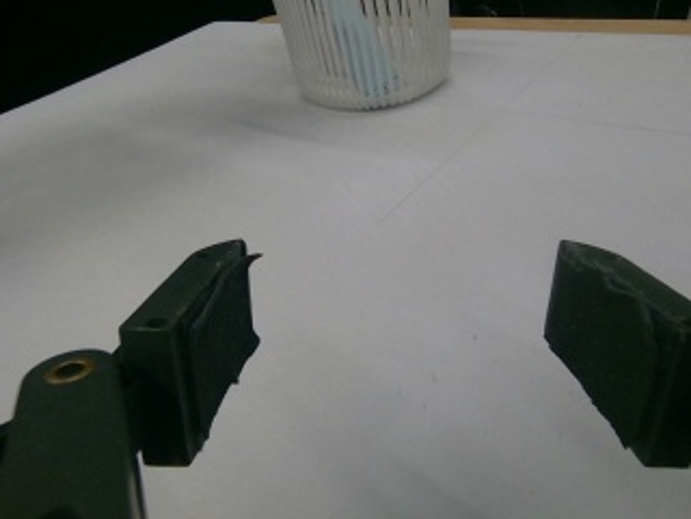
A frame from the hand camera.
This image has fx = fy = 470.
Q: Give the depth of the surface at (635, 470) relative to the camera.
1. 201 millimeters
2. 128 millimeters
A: 2
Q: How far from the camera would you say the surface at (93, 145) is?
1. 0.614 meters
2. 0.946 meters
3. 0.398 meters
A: 3
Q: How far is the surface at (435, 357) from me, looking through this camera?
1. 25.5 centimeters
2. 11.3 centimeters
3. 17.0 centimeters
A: 3
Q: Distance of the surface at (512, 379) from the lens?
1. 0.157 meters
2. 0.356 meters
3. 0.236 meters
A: 1
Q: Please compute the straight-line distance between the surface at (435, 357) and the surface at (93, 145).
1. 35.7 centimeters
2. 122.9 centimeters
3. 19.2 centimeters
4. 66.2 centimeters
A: 1
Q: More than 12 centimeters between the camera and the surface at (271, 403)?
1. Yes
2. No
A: 1
